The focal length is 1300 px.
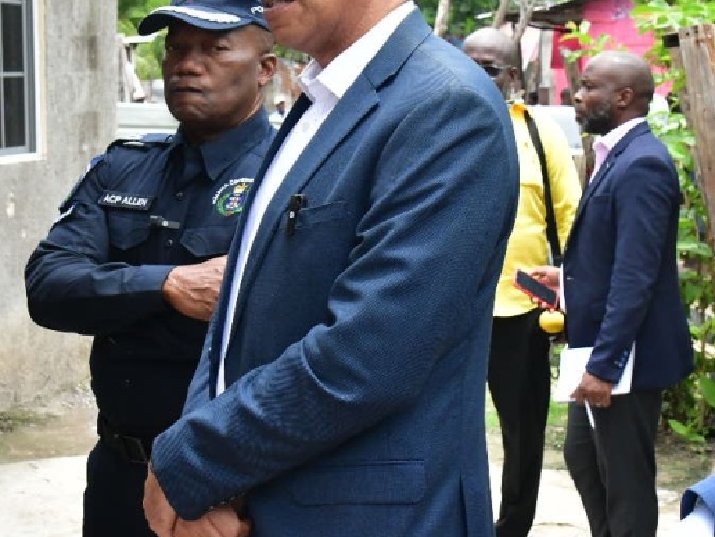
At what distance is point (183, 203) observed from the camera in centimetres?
325

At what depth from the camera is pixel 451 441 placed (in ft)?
7.49

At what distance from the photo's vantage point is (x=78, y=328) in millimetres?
3065

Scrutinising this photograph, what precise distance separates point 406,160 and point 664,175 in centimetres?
255

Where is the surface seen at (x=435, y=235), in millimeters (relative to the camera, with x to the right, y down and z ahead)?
(131, -56, 2164)

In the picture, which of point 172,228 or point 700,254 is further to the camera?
point 700,254

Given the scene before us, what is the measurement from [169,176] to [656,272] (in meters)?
1.96

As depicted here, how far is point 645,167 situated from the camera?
454cm

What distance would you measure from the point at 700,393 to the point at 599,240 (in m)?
2.57

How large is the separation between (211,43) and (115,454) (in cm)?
101

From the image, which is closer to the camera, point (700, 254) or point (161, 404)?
point (161, 404)

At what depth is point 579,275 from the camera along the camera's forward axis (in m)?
4.75

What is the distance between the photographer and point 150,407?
10.1 ft

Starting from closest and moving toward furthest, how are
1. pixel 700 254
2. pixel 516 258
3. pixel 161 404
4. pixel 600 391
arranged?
1. pixel 161 404
2. pixel 600 391
3. pixel 516 258
4. pixel 700 254

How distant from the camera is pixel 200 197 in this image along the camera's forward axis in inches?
127

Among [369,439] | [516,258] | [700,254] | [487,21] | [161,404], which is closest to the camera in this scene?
[369,439]

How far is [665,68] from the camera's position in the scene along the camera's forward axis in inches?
258

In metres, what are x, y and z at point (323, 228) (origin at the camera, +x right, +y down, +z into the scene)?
(-0.06, -0.07, 2.27)

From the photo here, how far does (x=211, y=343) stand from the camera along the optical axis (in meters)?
2.54

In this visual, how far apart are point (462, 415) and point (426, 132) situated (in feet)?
1.66

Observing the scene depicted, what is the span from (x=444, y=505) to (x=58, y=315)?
1229 millimetres

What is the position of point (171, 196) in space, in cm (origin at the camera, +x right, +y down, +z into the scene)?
(-47, -18, 328)

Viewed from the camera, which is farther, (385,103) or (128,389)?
(128,389)
